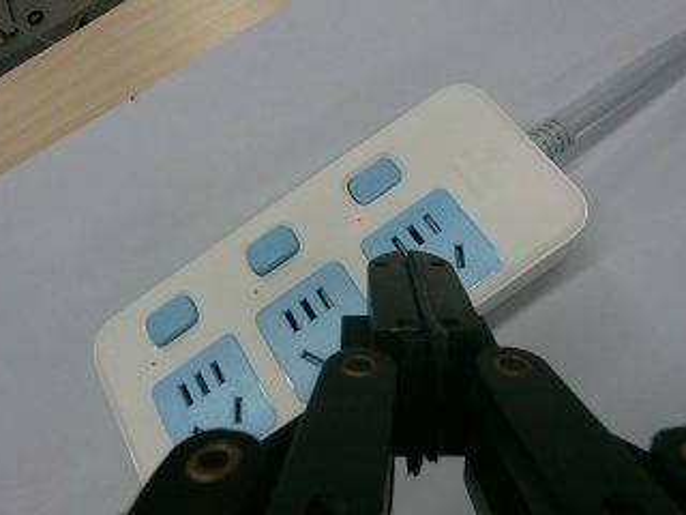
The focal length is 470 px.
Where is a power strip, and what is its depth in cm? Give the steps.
Position in the image: (449, 187)
Edge pixels: (122, 429), (540, 150)
Size in the image = sqrt((540 - 122)^2 + (429 - 150)^2) = 503 px
True size ≈ 16.6 cm
Distance from the camera = focal length * true size / size in the image = 470 * 16.6 / 503 = 15.5 cm
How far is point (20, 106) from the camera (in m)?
0.28
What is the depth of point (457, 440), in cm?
8.0
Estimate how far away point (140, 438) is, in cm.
14.9
